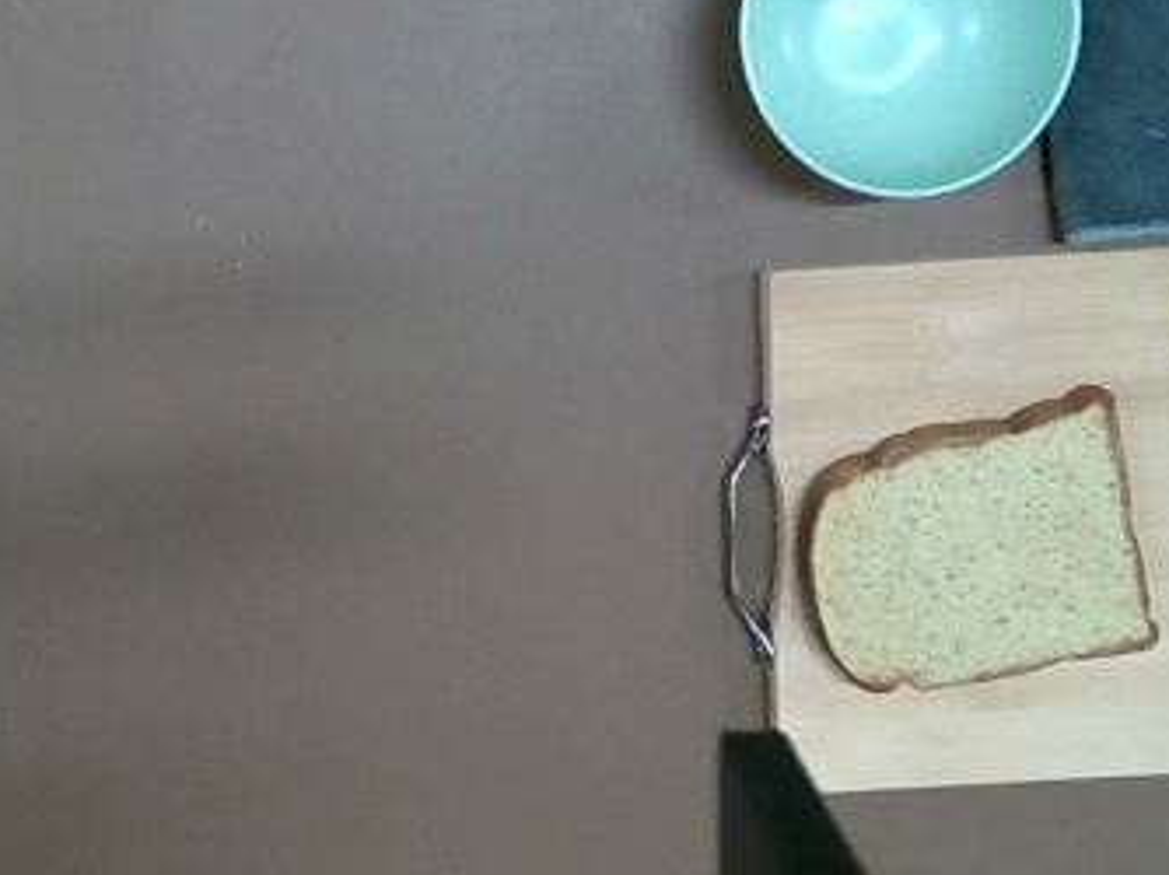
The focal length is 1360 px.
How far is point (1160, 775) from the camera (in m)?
0.606
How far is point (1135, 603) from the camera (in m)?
0.579
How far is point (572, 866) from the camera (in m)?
0.615
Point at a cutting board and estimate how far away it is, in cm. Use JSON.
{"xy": [880, 348], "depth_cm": 58.2}
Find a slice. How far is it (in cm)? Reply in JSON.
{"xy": [974, 554], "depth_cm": 57.5}
